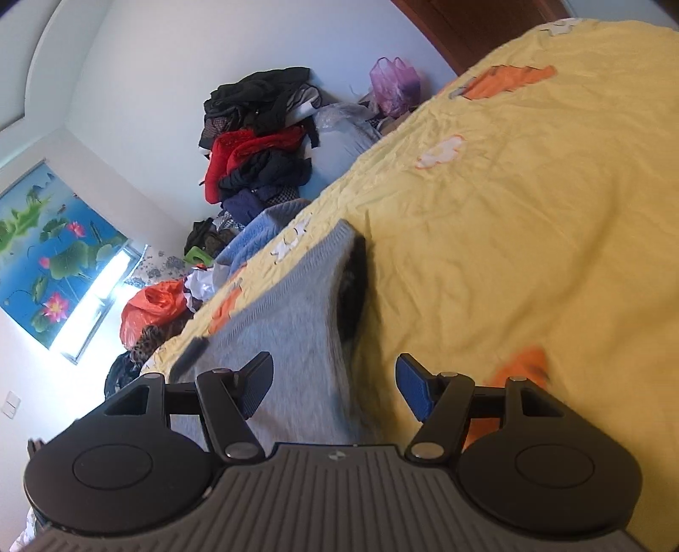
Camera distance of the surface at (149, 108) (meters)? 1.962 m.
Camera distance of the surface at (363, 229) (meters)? 0.335 m.
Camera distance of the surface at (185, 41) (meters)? 1.576 m.
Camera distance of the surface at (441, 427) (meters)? 0.064 m.
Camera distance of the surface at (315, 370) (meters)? 0.202 m.
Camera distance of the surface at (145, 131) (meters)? 2.117 m.
